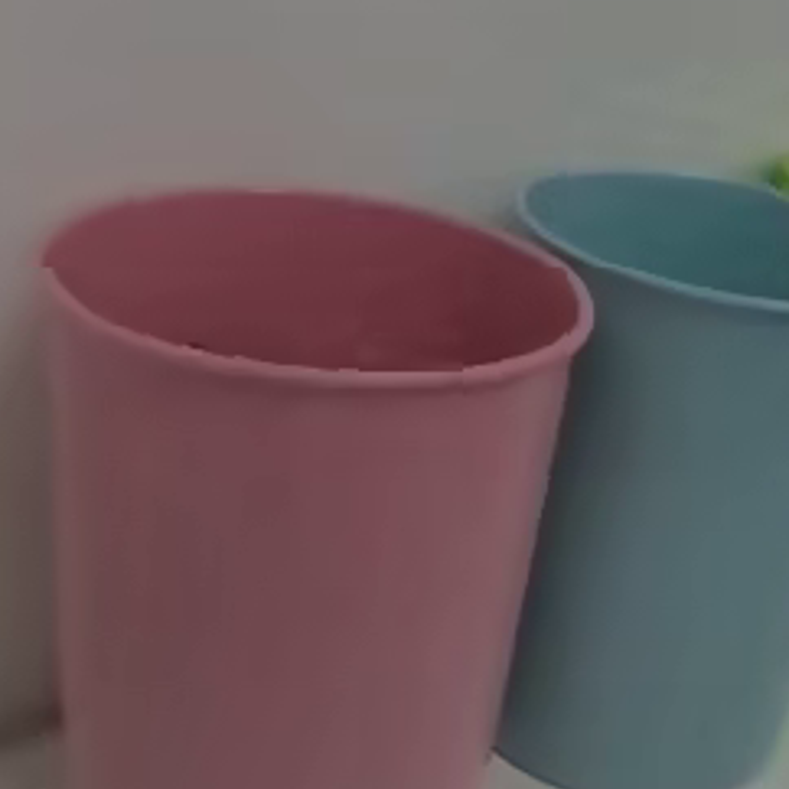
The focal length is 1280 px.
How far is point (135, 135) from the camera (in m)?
0.43
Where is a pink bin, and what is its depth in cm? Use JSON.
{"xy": [298, 575], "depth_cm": 35.0}
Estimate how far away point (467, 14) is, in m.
0.49
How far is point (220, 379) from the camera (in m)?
0.32
